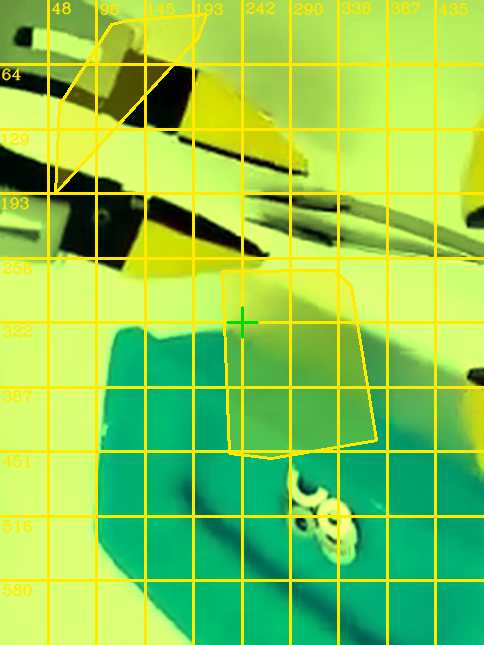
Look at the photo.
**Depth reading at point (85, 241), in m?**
0.156 m

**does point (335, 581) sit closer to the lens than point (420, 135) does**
No

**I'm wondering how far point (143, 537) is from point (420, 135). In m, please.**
0.218 m

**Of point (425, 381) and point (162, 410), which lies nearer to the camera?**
Point (425, 381)

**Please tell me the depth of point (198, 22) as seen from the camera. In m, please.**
0.219 m

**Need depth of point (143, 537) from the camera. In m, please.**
0.236 m

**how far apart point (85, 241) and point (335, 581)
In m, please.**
0.171 m

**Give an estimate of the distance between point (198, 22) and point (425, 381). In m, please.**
0.195 m

